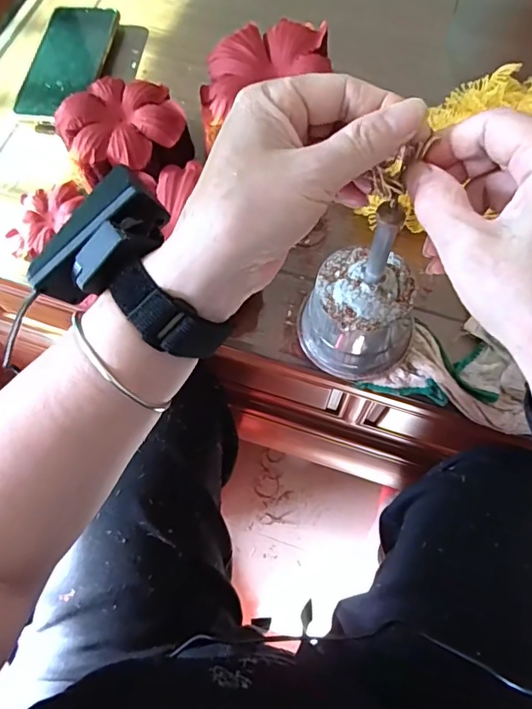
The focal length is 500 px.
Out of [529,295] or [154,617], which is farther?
[154,617]

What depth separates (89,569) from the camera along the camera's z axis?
39.8 centimetres

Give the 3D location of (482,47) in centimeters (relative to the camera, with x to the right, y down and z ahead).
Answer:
(30.9, -43.8, 70.8)

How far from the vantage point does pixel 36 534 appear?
25.9 centimetres

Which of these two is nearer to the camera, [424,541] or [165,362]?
[165,362]

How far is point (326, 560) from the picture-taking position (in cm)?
81.1

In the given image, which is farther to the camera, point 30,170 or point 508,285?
point 30,170

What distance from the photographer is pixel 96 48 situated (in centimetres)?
50.7

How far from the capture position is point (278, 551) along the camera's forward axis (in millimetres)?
826

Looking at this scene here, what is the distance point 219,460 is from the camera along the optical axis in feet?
1.539

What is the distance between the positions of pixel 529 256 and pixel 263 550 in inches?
29.21

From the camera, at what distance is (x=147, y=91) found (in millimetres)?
424

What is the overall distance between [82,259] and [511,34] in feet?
2.445

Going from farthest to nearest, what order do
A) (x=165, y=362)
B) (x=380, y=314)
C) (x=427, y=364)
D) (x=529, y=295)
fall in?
1. (x=427, y=364)
2. (x=380, y=314)
3. (x=165, y=362)
4. (x=529, y=295)

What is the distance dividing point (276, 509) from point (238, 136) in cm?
73.4

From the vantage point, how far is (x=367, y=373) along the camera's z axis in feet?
1.249

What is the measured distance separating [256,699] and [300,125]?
12.34 inches

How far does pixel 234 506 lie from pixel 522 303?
0.738 m

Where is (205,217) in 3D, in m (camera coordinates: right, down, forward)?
(-0.025, -0.057, 0.207)

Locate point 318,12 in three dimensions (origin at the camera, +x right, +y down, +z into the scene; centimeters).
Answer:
(7.1, -45.7, 66.4)

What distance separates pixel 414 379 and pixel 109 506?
0.262 meters

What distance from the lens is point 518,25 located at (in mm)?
682

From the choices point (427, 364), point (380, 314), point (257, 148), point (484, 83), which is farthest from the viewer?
point (484, 83)
